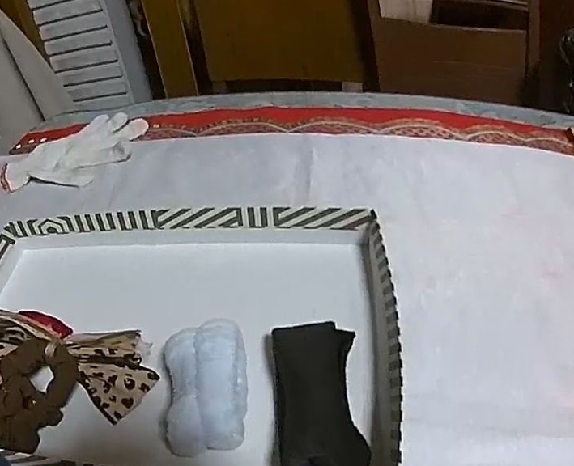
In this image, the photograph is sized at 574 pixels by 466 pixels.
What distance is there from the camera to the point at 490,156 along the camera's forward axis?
0.536 metres

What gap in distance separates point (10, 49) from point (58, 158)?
55.8 cm

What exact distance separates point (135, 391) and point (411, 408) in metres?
0.181

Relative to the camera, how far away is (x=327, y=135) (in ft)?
1.875

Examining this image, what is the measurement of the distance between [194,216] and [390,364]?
201mm

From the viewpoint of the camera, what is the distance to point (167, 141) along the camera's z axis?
1.905 ft

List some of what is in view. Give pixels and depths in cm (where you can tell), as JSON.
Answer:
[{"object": "pale blue fluffy scrunchie", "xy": [209, 390], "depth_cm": 26.4}, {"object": "brown scrunchie", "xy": [27, 394], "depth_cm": 27.5}, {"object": "white-clothed tabletop", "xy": [496, 281], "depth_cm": 38.7}, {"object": "leopard-print bow", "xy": [112, 382], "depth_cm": 29.8}, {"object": "black folded band", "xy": [314, 402]}, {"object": "striped-rim tray", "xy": [389, 345], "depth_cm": 30.7}]

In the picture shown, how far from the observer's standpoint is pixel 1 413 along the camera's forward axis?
25.9 cm

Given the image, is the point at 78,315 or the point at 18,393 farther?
the point at 78,315

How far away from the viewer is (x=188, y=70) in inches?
44.67

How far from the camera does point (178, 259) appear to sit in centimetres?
40.8

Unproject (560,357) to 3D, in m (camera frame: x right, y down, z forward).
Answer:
(0.213, 0.078, 0.327)

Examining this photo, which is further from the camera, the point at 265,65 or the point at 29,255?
the point at 265,65

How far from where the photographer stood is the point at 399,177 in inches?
19.74

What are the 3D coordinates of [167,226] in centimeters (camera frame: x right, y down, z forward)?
(-10.0, -0.6, 41.1)

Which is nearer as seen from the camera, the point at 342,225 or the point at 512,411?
the point at 512,411

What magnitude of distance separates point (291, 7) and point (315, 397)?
0.897 meters

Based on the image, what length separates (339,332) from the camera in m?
0.317
